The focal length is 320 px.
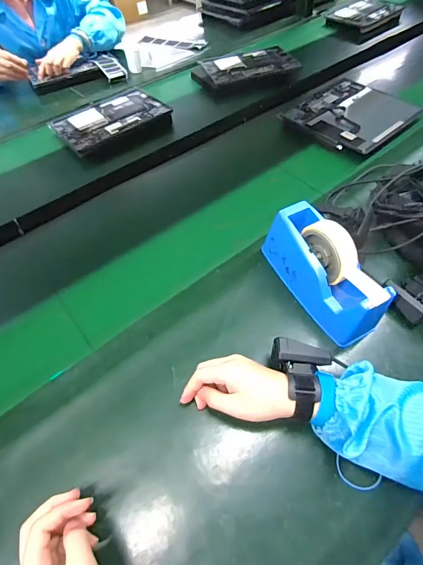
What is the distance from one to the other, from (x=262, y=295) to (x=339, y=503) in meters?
0.27

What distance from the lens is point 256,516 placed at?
1.174 feet

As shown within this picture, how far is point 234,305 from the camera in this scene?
492 millimetres

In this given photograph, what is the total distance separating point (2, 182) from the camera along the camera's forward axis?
3.225 feet

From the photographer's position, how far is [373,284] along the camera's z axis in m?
0.41

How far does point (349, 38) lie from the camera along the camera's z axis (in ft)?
3.75

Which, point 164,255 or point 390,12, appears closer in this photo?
point 164,255

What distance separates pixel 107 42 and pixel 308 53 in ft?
2.40

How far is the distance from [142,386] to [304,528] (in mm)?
244

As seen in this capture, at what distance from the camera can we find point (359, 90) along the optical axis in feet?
2.65

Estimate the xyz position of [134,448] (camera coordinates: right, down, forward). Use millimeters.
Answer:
(-94, 201, 393)

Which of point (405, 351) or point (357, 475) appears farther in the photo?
point (405, 351)

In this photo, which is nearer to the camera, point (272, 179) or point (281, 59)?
point (272, 179)

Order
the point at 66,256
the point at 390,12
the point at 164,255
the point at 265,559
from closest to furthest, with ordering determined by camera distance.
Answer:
the point at 265,559
the point at 164,255
the point at 66,256
the point at 390,12

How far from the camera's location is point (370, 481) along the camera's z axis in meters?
0.37

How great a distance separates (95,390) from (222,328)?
191mm

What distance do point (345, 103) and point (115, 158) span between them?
0.56 m

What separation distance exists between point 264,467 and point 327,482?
0.240 feet

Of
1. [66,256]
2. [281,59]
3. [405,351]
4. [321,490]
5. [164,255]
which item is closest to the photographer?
[321,490]

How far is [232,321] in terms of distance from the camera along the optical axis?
48.0 centimetres

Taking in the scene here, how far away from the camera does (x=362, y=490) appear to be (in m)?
0.37

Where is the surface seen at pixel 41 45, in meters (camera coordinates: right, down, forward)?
(-0.531, -0.740, 1.013)

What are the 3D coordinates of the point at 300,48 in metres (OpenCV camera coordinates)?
(0.330, -0.863, 1.201)
